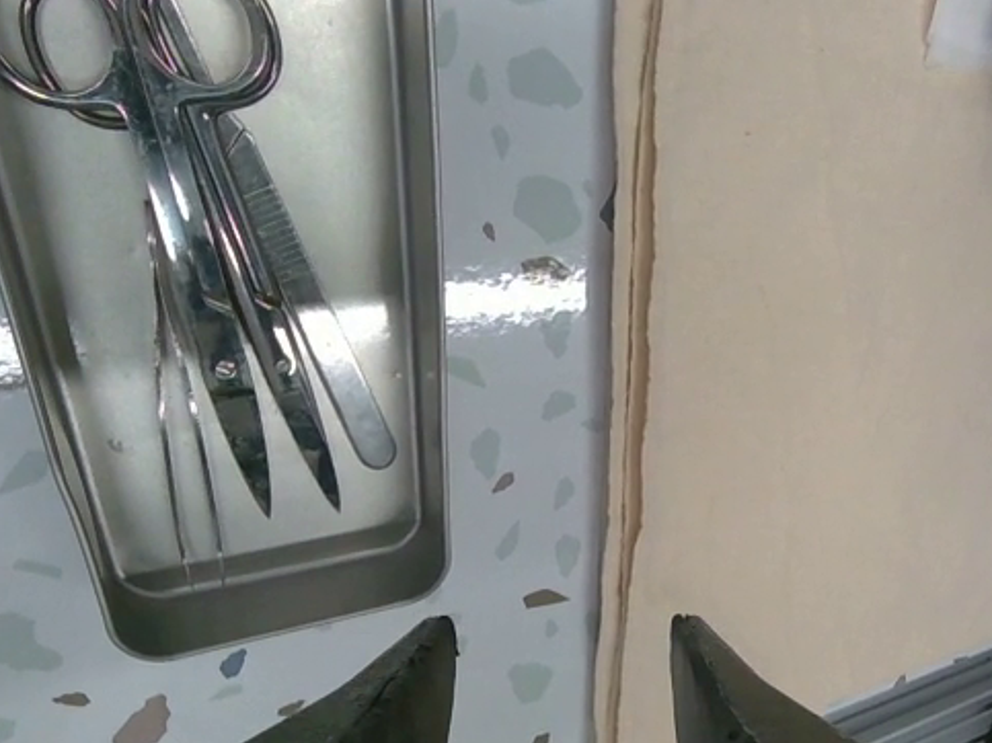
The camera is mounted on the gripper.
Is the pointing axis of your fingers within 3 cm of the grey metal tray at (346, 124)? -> No
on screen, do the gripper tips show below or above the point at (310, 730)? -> Above
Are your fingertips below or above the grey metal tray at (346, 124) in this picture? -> Below
